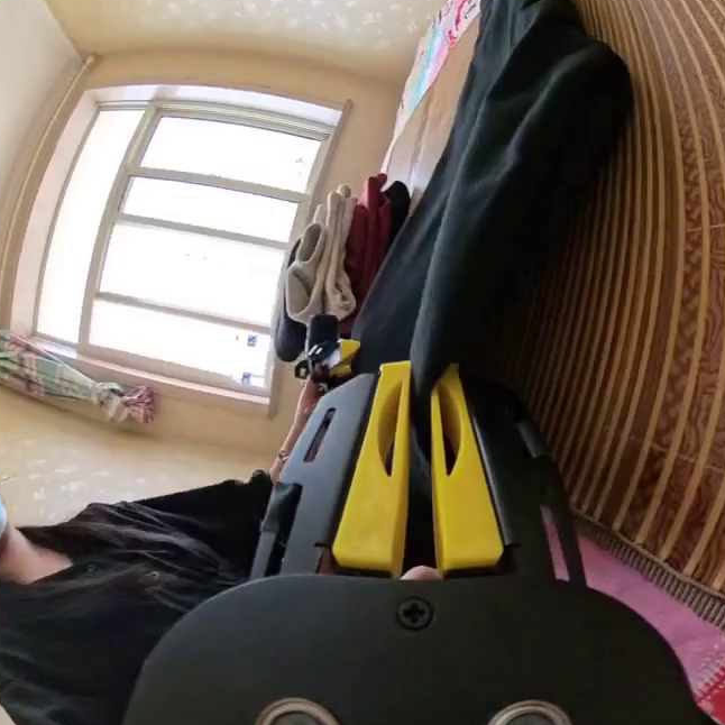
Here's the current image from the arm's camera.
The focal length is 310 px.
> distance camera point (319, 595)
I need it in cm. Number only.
5
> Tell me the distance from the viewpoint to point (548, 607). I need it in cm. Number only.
4
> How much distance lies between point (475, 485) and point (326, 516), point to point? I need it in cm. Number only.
4
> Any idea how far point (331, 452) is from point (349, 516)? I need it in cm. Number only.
2
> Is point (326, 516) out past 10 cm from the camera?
no
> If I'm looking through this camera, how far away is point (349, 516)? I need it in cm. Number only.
7
